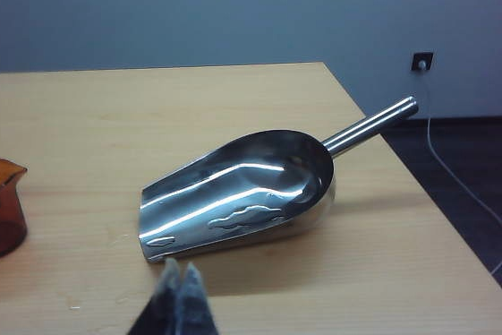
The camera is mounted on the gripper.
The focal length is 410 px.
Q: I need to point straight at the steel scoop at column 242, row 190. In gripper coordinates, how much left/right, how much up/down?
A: Right 2.4 cm, then down 15.8 cm
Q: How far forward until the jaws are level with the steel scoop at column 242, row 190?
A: 20.9 cm
